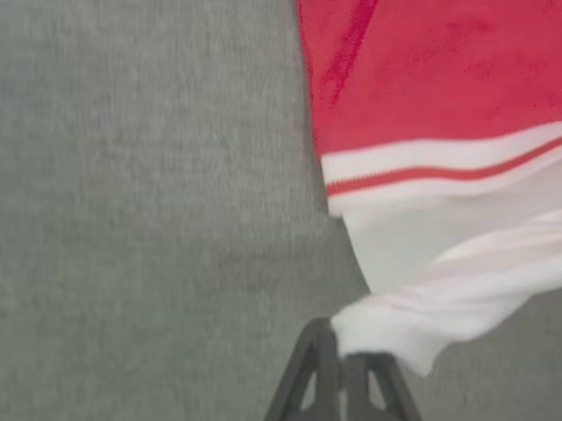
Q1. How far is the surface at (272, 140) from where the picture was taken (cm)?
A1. Relative to the camera, the surface at (272, 140) sits at a depth of 15.7cm.

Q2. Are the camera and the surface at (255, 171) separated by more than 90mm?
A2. yes

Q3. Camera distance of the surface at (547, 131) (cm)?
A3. Relative to the camera, the surface at (547, 131) sits at a depth of 16.4cm.

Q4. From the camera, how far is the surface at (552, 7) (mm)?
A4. Seen from the camera, the surface at (552, 7) lies at a depth of 168mm.

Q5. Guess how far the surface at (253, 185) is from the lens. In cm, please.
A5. In this image, the depth of the surface at (253, 185) is roughly 15.6cm.

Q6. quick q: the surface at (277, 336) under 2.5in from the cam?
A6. no

